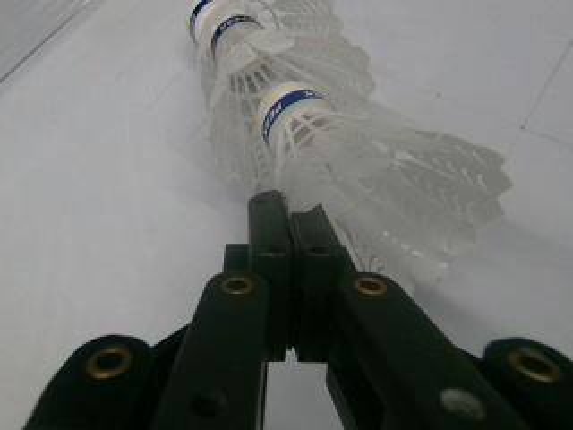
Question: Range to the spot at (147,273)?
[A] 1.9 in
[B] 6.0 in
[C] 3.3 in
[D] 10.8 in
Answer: B

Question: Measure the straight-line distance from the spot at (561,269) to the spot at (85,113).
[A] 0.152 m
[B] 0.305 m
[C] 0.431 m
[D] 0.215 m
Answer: D

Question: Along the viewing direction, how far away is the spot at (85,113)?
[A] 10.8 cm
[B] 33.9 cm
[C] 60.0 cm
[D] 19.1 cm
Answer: D

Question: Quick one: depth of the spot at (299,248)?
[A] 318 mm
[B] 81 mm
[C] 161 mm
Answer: B

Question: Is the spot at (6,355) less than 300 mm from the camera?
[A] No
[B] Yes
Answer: B

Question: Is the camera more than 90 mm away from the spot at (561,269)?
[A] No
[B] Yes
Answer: B

